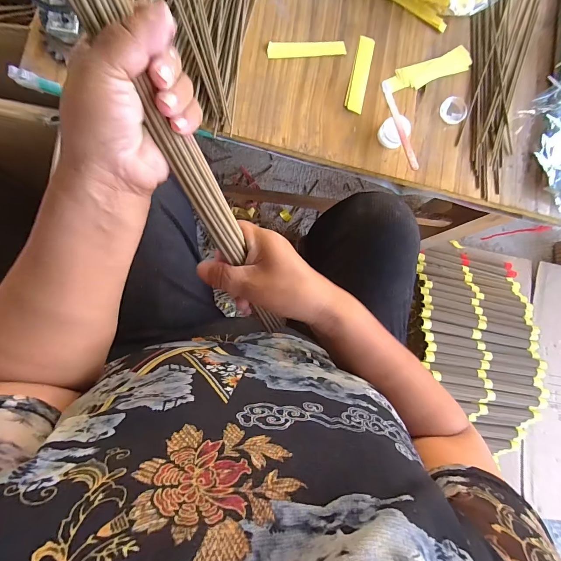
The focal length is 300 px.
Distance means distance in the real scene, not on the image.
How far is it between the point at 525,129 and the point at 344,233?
12.45 inches

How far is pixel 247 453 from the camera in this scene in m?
0.16

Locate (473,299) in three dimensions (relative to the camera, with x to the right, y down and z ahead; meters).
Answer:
(0.482, 0.048, 0.761)

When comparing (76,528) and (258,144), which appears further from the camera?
(258,144)

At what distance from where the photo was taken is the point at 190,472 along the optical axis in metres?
0.14

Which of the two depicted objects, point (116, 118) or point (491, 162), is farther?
point (491, 162)

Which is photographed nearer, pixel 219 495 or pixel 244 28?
pixel 219 495

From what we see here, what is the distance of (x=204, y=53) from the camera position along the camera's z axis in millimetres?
379

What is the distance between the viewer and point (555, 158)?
436mm

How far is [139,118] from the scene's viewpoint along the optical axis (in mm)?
186

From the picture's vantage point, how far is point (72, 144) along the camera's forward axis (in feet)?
0.58

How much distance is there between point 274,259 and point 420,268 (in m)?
0.66

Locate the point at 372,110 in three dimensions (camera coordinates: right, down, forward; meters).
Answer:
(0.129, -0.238, 0.427)

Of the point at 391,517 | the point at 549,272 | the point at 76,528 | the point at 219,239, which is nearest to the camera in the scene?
the point at 76,528

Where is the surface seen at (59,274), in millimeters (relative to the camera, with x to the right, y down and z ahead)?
(-149, -4, 205)

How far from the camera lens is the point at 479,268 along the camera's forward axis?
0.90 metres

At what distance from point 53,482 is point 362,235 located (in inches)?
14.44

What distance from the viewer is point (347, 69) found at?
16.73 inches

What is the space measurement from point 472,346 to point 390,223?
19.95 inches

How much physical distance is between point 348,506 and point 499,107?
1.836ft

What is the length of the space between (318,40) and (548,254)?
98.9cm

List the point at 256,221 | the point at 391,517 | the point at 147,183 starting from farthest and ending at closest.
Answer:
the point at 256,221 → the point at 147,183 → the point at 391,517

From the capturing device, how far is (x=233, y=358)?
0.23 metres
